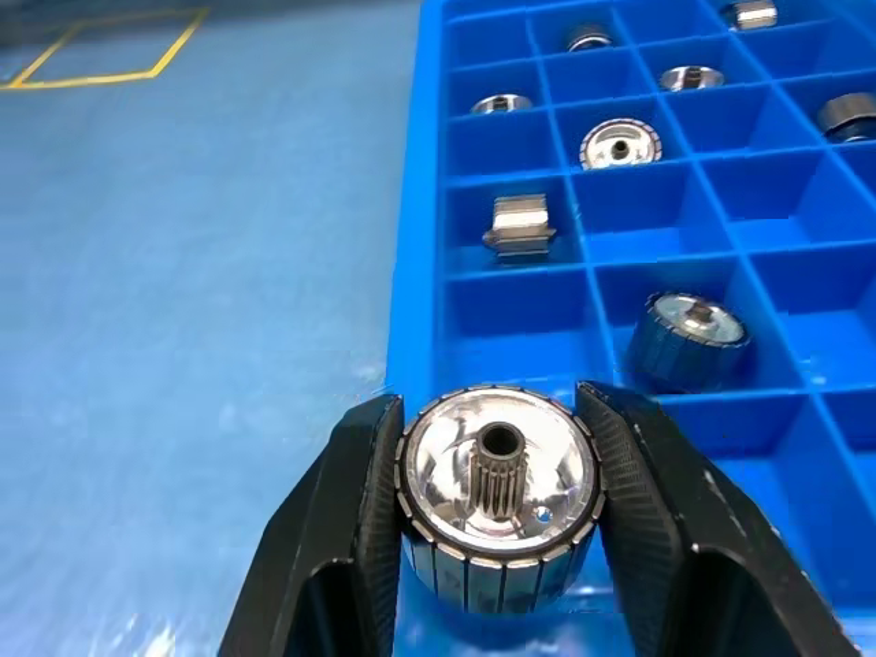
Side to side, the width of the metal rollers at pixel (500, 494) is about 33 mm.
